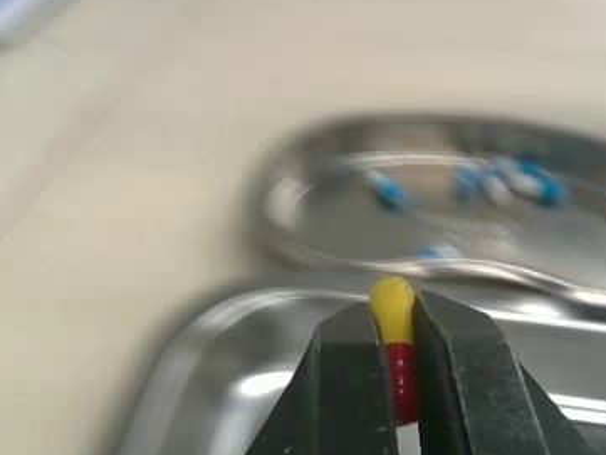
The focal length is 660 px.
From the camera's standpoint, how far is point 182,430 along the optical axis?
0.186 m

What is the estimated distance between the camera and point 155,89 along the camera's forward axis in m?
0.392

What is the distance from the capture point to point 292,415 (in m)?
0.070

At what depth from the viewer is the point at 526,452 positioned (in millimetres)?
61

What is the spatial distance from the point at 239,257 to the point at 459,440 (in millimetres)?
209

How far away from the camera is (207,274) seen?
0.261m

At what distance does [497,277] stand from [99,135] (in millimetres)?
221

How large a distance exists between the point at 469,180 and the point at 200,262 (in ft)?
0.435

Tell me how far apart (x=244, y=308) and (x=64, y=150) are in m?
0.170

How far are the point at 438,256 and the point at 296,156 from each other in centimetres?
8.2

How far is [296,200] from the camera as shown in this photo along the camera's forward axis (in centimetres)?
27.9

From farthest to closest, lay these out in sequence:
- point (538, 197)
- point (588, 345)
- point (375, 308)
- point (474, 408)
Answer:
point (538, 197), point (588, 345), point (375, 308), point (474, 408)

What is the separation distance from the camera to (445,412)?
0.223 feet

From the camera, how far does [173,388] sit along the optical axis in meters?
0.195

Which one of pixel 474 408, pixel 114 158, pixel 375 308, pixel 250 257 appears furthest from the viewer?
pixel 114 158

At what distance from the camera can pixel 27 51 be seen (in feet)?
1.428

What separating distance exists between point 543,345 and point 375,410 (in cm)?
16.6

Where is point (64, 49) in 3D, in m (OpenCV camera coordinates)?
(-0.152, -0.114, 0.437)

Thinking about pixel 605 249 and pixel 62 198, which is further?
pixel 62 198

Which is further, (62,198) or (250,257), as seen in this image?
(62,198)

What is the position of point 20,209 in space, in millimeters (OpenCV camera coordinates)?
(-125, -8, 301)

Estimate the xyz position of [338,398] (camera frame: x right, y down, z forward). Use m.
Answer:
(0.004, 0.018, 0.069)

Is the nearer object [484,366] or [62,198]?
[484,366]
